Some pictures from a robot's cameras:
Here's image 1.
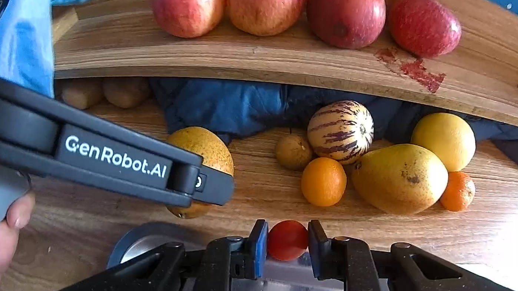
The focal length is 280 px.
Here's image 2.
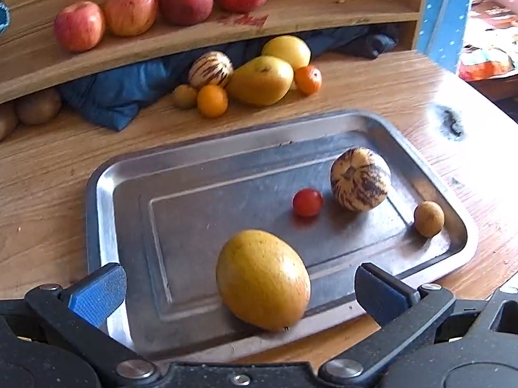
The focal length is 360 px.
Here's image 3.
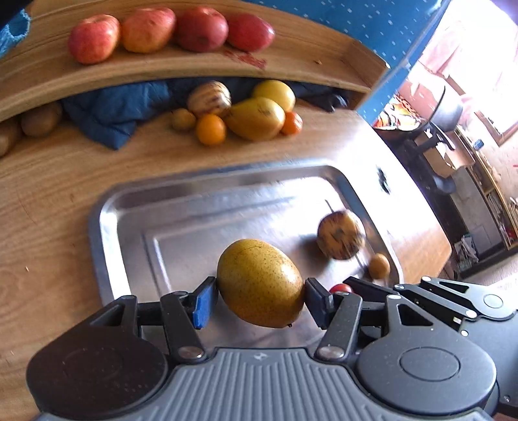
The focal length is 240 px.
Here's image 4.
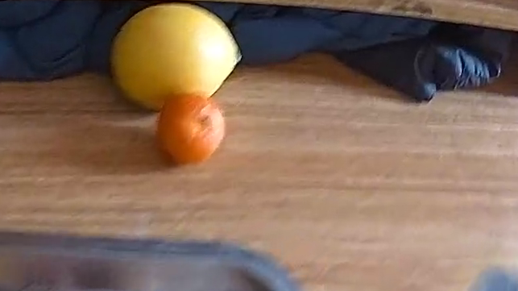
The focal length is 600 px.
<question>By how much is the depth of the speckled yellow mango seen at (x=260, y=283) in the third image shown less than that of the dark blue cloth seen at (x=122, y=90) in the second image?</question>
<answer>247 millimeters</answer>
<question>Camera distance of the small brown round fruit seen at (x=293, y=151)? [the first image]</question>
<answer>211 millimeters</answer>
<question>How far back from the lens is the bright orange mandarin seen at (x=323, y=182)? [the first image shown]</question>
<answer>191 millimeters</answer>
